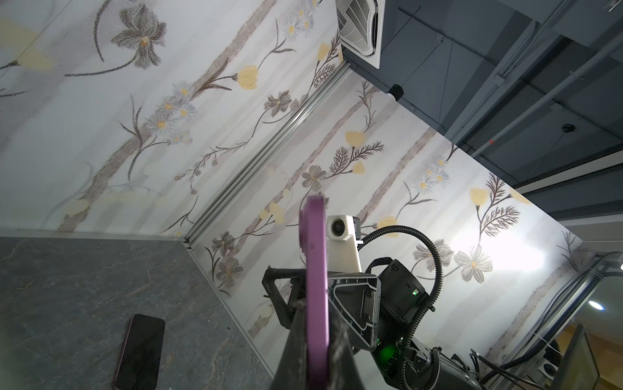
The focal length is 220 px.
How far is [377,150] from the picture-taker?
83.7cm

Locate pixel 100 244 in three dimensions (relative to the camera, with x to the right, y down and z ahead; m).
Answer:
(-0.556, 0.123, 0.553)

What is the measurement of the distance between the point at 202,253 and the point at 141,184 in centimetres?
37.6

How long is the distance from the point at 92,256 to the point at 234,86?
1.750ft

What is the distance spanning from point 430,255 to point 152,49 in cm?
91.1

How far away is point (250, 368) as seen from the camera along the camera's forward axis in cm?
62.2

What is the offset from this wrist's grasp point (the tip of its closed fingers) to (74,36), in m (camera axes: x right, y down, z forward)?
(-0.407, -0.293, 0.269)

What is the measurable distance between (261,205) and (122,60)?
1.850 feet

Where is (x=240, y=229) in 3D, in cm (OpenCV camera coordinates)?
(-31.5, 14.1, 87.9)

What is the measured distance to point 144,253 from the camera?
0.640 m

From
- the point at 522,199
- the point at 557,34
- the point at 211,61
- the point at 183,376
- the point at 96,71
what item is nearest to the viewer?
the point at 96,71

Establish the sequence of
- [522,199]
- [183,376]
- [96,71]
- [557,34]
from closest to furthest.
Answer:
[96,71], [183,376], [522,199], [557,34]

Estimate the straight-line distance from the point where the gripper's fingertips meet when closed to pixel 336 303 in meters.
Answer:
0.111

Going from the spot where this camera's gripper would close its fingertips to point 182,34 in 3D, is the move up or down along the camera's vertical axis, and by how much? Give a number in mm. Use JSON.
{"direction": "up", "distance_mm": 368}

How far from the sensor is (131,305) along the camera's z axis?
0.499 meters

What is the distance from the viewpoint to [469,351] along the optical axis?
2.163ft

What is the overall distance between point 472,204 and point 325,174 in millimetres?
521

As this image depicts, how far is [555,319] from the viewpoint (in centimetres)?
61.6

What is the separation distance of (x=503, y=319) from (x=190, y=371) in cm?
86.9

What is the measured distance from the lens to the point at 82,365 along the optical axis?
0.364 meters

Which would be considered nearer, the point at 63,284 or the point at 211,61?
the point at 63,284

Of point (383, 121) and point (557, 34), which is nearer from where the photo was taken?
point (383, 121)

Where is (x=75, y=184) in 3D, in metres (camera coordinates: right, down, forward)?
(-0.555, -0.017, 0.495)

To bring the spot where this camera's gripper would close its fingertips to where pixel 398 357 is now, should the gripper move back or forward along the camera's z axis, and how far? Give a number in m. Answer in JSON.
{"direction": "forward", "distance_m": 0.196}

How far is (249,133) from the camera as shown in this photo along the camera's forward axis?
31.67 inches

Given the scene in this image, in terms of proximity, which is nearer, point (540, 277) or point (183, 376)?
point (183, 376)

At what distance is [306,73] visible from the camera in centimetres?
82.0
